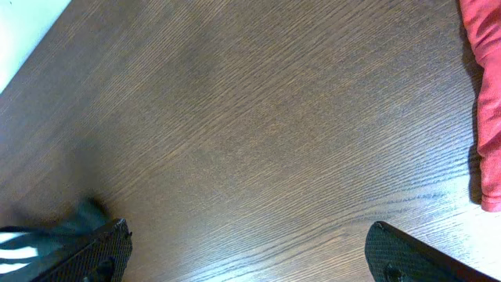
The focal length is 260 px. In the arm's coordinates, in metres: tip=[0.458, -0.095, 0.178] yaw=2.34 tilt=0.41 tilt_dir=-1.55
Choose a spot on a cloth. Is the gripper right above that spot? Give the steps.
Cloth: at (479, 22)
Spot straight below the gripper: (302, 148)
Offset right in the picture ≈ 0.135 m
Offset up in the picture ≈ 0.111 m
Picture right, in the arm's axes = (cos(yaw), sin(yaw)) = (cos(2.34), sin(2.34)) = (-0.696, 0.718)
Picture up, in the arm's axes = (-sin(yaw), cos(yaw)) = (-0.718, -0.696)
Move = offset right × picture right + offset up × picture up = 0.135 × (-0.696, 0.718) + 0.111 × (-0.718, -0.696) = (-0.174, 0.020) m
Target = tip + move = (0.458, -0.095) + (-0.174, 0.020) = (0.284, -0.075) m
Length of the move = √((-0.174)² + 0.020²) = 0.175 m
Lined up (within 0.02 m)? 0.175 ≥ 0.02, so no
